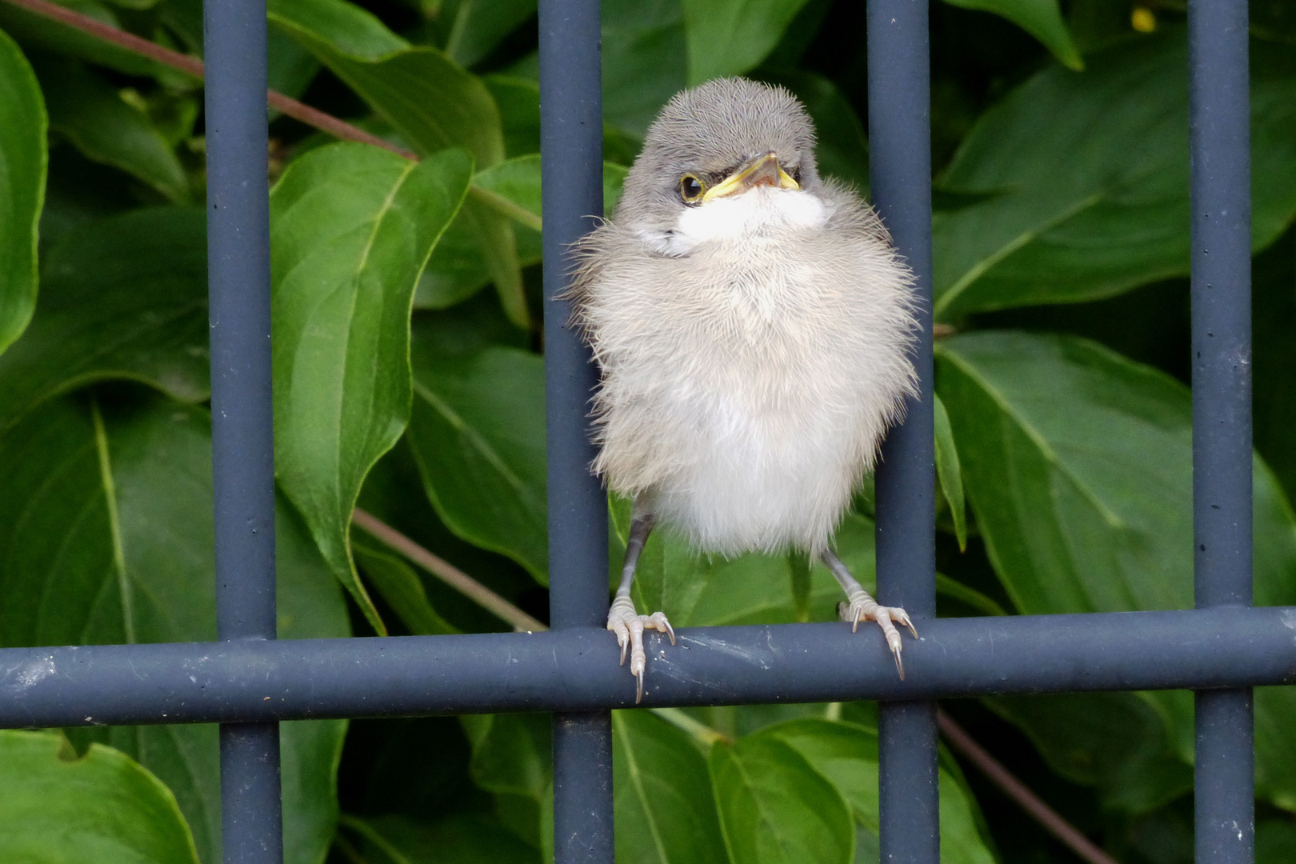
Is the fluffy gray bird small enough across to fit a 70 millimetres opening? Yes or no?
Yes.
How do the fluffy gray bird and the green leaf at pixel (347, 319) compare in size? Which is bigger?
fluffy gray bird
